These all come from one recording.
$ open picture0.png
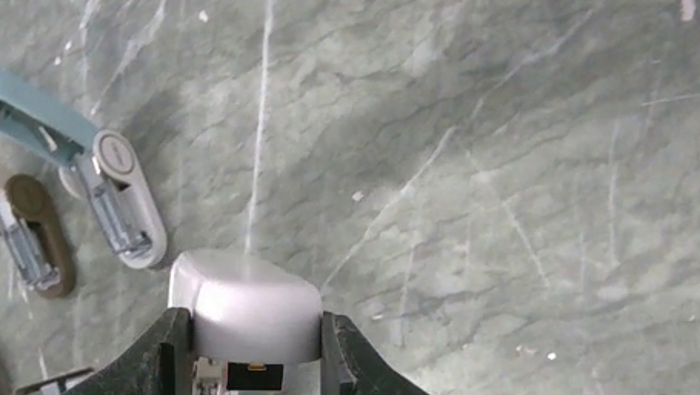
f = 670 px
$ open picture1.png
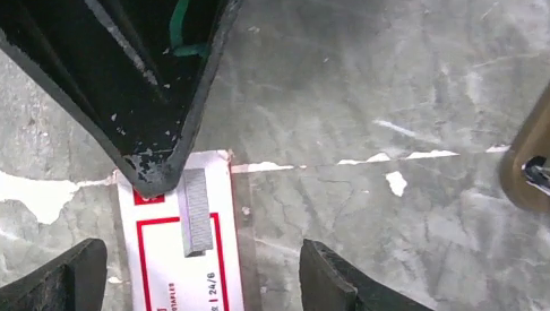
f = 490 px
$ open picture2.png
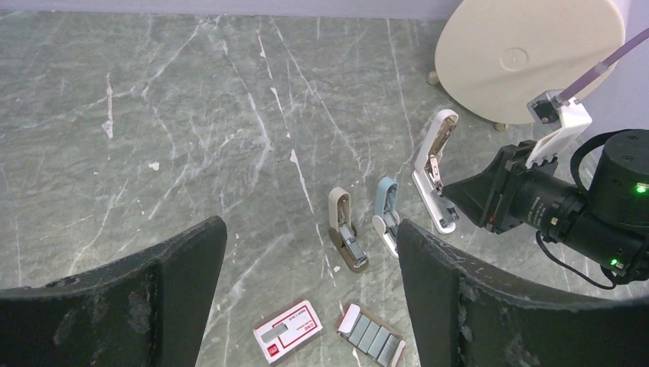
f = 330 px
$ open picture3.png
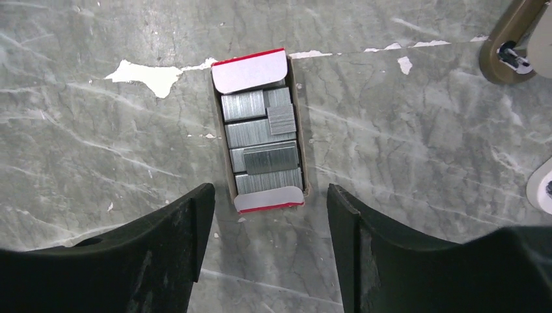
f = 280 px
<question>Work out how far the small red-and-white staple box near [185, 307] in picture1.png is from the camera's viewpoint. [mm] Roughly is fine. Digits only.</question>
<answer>160</answer>
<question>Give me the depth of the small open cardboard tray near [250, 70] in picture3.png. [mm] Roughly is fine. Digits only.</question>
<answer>128</answer>
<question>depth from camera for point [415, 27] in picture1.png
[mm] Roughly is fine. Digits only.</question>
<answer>181</answer>
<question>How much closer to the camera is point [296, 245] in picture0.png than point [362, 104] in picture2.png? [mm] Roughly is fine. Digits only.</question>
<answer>258</answer>
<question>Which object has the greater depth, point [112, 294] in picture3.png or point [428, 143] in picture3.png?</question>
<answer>point [428, 143] in picture3.png</answer>
